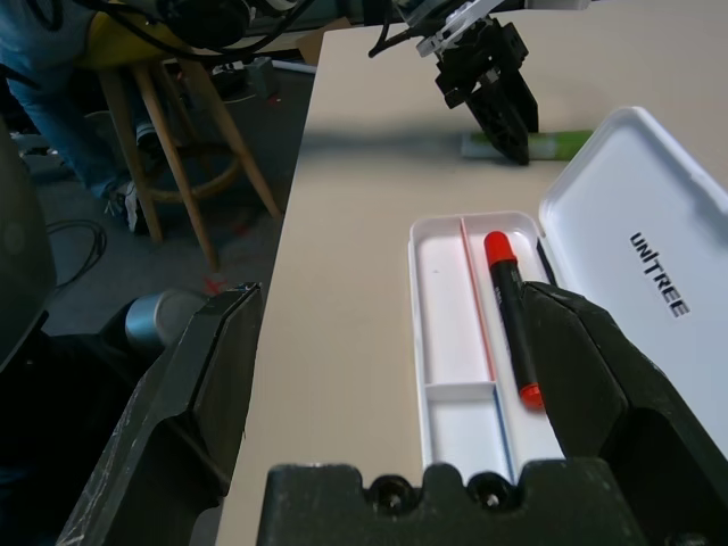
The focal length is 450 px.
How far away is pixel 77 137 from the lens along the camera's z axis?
1.493 metres

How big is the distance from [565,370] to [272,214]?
1509 mm

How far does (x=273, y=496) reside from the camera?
6.0 cm

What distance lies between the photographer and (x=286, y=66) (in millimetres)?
2471

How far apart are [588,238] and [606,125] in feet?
0.223

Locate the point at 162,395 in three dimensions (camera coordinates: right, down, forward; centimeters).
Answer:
(-3.4, 2.2, 7.8)

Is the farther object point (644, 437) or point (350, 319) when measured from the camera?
point (350, 319)

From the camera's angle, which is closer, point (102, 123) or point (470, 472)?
point (470, 472)

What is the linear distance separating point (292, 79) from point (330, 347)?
2.437m

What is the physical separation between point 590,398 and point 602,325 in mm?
16

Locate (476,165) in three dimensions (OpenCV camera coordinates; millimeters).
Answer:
(102, -91, 383)

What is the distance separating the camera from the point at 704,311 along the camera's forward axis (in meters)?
0.185

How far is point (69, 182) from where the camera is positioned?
1.937m

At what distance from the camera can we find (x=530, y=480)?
61 mm

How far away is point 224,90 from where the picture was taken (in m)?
2.310

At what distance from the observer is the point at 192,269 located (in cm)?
142.8

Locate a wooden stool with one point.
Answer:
(171, 125)

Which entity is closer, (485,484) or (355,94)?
(485,484)
